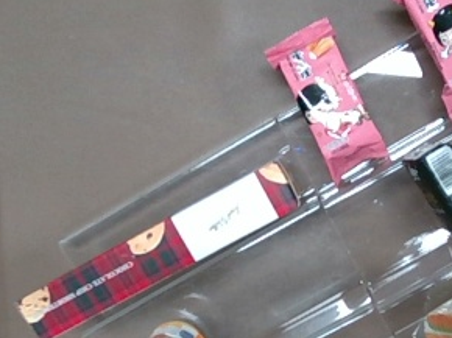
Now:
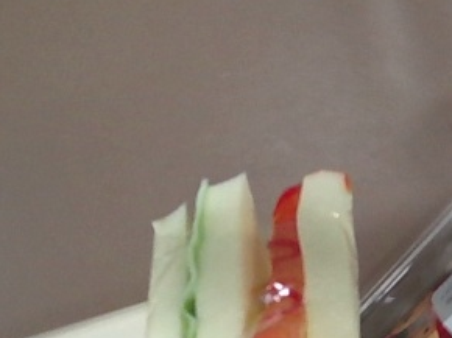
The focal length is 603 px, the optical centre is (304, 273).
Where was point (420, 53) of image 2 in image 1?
out of view
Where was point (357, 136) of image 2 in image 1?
[174, 47]
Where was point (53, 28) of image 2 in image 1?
out of view
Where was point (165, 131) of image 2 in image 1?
out of view
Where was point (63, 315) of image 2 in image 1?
out of view
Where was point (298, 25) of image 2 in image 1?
out of view
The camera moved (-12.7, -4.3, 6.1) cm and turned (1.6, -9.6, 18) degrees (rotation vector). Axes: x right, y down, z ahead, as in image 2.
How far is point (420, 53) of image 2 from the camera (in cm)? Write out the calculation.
In image 1: out of view, so can't triangulate
Depth ~ 48.9 cm
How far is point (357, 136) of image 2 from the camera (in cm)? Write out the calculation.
In image 1: (174, 47)
Lens distortion: small
With the camera's turn undone = (174, 47) rotated by (-1.6, 9.6, -18) degrees = (218, 106)
Parallax in x = 218 - 357 = -139 px
Pixels from centre = 218 - 304 = -86 px
Depth = (focal length * move right - pixels from centre * move ahead) / parallax = (603 * (-12.7) - (-86) * 6.1) / (-139) = (-7658.1 - (-524.6)) / (-139) = -7133.5 / (-139) = 51.3 cm
